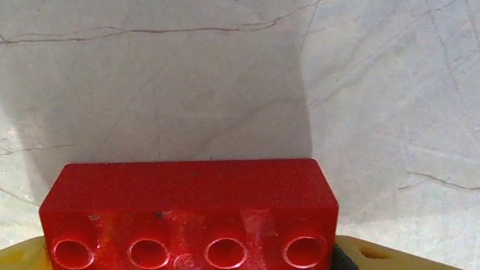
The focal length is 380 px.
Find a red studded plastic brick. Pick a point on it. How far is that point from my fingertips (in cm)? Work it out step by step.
Where the fingertips would meet: at (193, 258), depth: about 9.3 cm
Red studded plastic brick: at (224, 239), depth: about 7.6 cm
Forward = object depth - fingertip depth = 7.6 - 9.3 = -1.7 cm
Right of the fingertips: about 0.6 cm
Down from the fingertips: about -1.0 cm
Distance = sqrt(forward^2 + right^2 + down^2) = sqrt((-1.7)^2 + 0.6^2 + (-1.0)^2) = 2.1 cm
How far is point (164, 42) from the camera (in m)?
0.08
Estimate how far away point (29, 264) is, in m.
0.08
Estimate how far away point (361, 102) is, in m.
0.09
